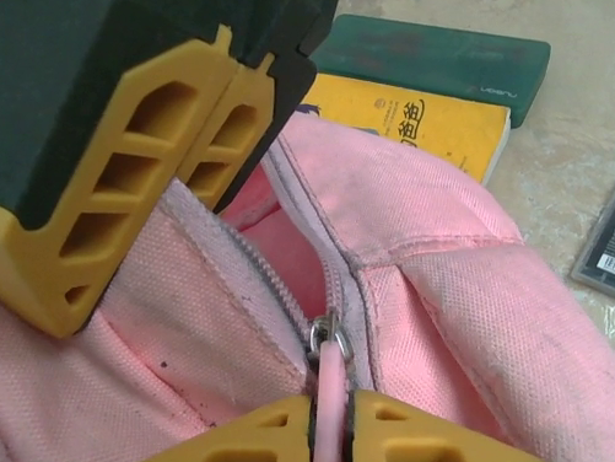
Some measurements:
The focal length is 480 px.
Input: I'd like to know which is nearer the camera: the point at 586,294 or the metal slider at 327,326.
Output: Pretty sure it's the metal slider at 327,326.
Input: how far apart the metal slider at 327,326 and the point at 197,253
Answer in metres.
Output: My estimate is 0.030 m.
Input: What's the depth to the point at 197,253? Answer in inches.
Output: The camera is 3.4 in from the point at 197,253.
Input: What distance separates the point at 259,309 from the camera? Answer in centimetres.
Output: About 9.0 cm from the camera.
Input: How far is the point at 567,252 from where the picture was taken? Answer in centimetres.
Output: I'd estimate 31.0 cm.
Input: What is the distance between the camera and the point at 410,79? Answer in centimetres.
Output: About 39.4 cm from the camera.
